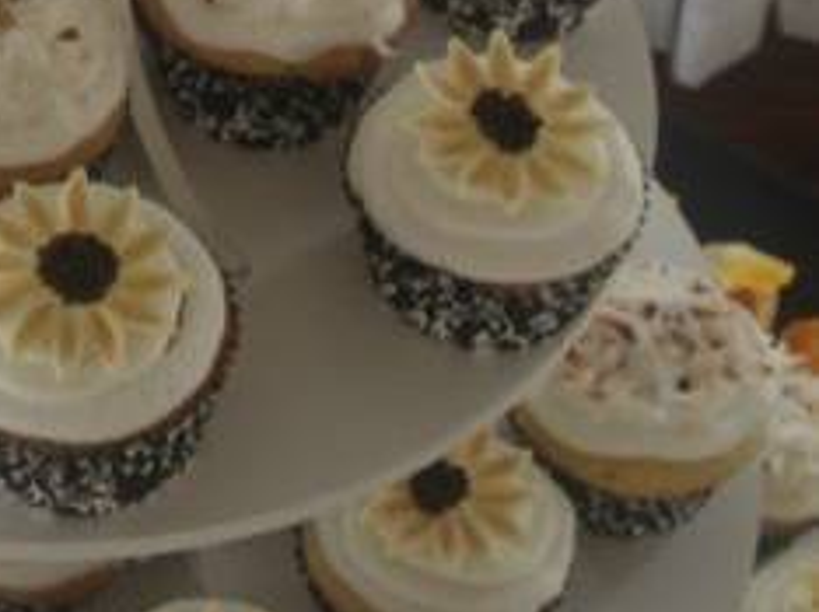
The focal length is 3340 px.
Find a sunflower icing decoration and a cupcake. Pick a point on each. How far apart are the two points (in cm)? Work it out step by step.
Sunflower icing decoration: pixel (75, 278), depth ≈ 74.9 cm
Cupcake: pixel (75, 344), depth ≈ 74.2 cm
Gap in the image plane ≈ 1.4 cm
Depth gap = 74.9 - 74.2 = 0.7 cm
Straight-line distance = √(gap in the image plane² + depth gap²) = √(1.4² + 0.7²) = 1.6 cm
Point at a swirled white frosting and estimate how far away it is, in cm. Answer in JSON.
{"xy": [71, 389], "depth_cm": 73.7}
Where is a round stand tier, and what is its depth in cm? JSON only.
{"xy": [243, 445], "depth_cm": 76.0}
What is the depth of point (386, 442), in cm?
75.4
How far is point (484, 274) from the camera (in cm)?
78.2
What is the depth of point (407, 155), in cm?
79.7
